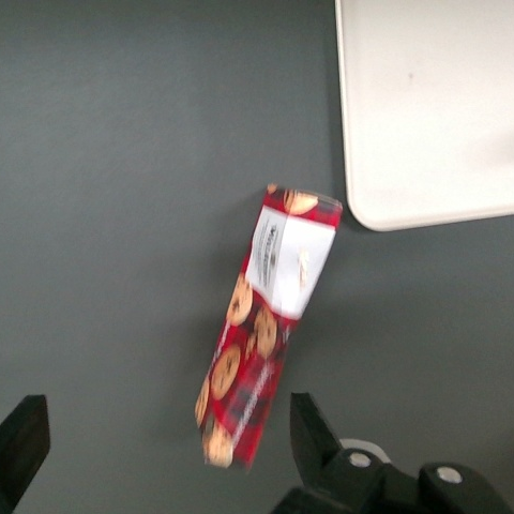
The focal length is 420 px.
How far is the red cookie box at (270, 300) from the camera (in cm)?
34.5
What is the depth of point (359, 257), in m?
0.401
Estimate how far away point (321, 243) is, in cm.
31.4
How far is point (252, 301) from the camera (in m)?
0.376
